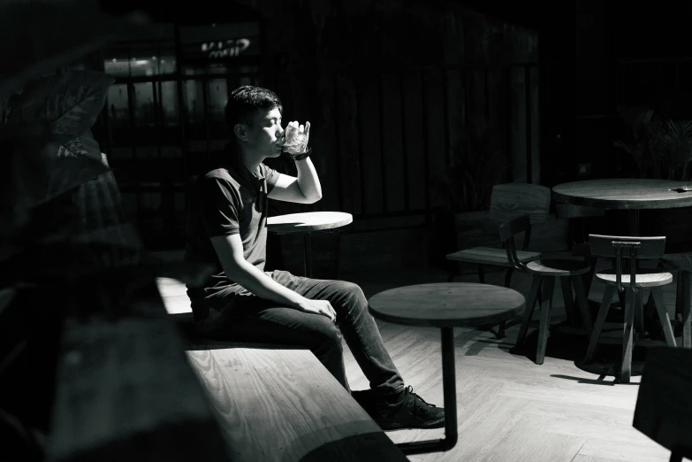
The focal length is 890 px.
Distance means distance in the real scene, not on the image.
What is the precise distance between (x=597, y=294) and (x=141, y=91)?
389cm

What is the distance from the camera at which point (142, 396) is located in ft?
1.73

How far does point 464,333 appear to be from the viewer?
4.77 metres

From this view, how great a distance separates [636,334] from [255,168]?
2109mm

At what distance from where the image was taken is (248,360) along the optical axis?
9.18 ft

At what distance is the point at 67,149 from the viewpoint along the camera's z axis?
0.63 metres

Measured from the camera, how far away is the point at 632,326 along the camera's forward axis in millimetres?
3941

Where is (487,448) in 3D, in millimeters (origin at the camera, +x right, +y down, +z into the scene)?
(514, 788, 3230)

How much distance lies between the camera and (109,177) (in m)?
0.89

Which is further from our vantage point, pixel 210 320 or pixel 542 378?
pixel 542 378

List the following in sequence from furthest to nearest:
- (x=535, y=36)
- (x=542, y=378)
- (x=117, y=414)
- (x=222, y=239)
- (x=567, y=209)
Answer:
(x=535, y=36) → (x=567, y=209) → (x=542, y=378) → (x=222, y=239) → (x=117, y=414)

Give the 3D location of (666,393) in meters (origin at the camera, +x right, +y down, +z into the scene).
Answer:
(0.56, 0.29, 1.56)

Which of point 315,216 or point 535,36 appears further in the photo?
point 535,36

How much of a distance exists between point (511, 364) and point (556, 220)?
2.76 metres

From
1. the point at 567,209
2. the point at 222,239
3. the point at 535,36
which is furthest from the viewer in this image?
the point at 535,36

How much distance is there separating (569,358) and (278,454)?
8.38ft

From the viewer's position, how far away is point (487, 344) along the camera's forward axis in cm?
455

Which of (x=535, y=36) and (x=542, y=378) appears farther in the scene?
(x=535, y=36)

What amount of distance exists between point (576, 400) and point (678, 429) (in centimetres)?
225

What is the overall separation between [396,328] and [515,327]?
2.15 feet

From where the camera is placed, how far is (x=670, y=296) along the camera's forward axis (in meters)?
5.41

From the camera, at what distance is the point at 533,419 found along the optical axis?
3.49m

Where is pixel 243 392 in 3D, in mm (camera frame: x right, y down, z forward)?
(-287, 452, 2492)
